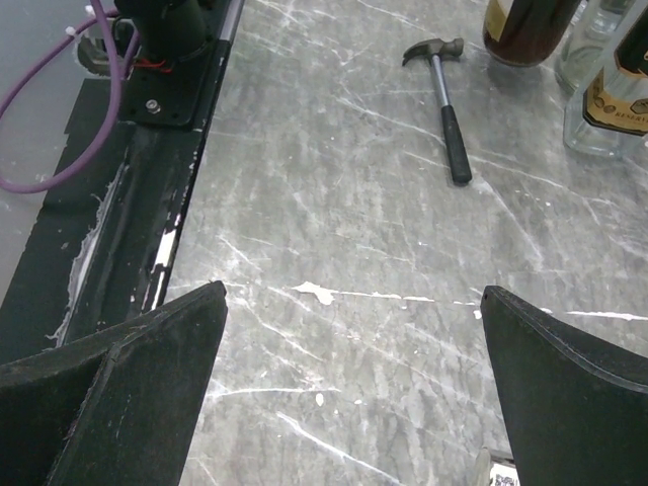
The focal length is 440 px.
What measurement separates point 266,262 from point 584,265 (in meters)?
0.275

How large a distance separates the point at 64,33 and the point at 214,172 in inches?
9.18

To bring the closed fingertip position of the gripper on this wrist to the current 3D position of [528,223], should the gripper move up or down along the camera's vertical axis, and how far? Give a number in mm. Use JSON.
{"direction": "up", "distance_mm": 36}

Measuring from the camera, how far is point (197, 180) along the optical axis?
409 millimetres

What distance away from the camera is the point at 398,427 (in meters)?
0.322

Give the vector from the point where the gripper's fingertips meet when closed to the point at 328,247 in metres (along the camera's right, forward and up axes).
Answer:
(-0.005, 0.229, 0.014)

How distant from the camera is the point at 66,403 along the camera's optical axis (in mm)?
78

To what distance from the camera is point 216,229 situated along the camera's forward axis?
0.390 metres

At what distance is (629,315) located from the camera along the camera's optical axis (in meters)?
0.343

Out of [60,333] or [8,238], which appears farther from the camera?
[8,238]

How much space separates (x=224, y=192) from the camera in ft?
1.323

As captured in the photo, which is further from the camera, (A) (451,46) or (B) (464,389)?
(A) (451,46)

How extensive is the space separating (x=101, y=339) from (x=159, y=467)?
0.116 ft

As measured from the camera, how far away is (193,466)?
12.61 inches

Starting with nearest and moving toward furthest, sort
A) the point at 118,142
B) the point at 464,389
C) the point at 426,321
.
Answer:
the point at 464,389 < the point at 426,321 < the point at 118,142

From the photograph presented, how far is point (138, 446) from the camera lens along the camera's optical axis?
0.328 feet

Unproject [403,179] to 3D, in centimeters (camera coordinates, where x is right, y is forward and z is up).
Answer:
(7.4, 40.0, 5.8)

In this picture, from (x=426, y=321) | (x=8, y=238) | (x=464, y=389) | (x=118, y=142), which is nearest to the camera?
(x=464, y=389)

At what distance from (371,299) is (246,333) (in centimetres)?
10.3

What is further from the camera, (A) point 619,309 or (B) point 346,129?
(B) point 346,129

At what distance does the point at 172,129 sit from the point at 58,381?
1.263ft

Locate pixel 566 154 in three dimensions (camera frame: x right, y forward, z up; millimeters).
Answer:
(236, 404, 86)

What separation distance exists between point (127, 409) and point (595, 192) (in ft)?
1.388

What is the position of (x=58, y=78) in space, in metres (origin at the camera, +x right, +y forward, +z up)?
(-0.259, 0.454, 0.161)

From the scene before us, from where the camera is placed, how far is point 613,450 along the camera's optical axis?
64 mm

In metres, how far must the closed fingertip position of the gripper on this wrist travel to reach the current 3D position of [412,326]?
0.215

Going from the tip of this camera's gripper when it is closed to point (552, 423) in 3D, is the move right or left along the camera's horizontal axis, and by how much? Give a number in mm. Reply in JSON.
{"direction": "right", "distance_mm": 38}
